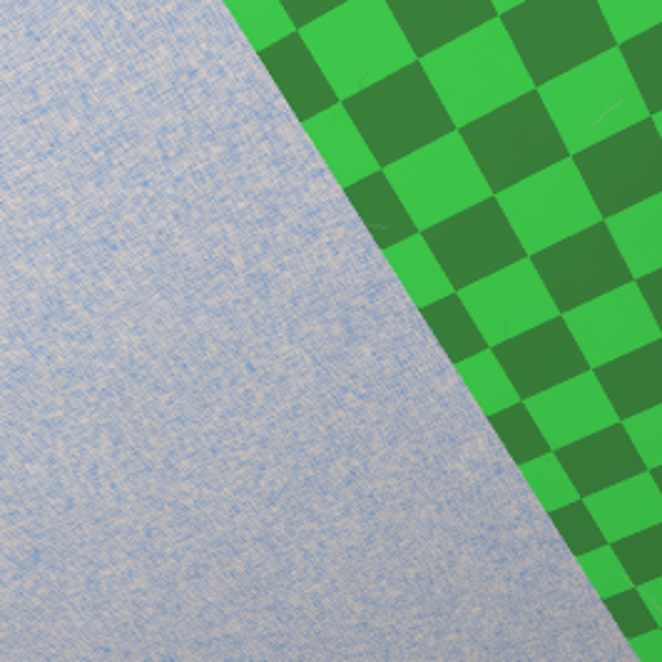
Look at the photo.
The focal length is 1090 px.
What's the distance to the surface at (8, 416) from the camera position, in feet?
Close to 5.3 feet.
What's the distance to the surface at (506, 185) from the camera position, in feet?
Close to 1.4 feet.
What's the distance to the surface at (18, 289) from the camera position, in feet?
Close to 4.9 feet.
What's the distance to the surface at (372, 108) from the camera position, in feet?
Close to 1.3 feet.
